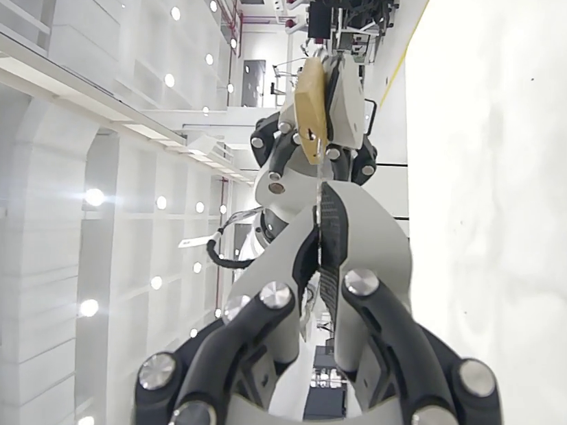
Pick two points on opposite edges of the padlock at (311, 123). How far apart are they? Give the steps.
Real span ≈ 5.4 cm
Edge pixels: (308, 58), (313, 164)
Span in pixels = √((313 - 308)² + (164 - 58)²) = 106 px
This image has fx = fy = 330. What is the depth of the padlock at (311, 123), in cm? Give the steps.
Distance = focal length · real span / span in pixels = 330 · 5.4 / 106 = 16.8 cm
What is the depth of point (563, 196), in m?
0.21
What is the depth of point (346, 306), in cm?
8.4
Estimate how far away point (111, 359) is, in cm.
382.9
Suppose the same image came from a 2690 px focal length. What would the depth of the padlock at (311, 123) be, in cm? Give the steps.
Distance = focal length · real span / span in pixels = 2690 · 5.4 / 106 = 137.0 cm
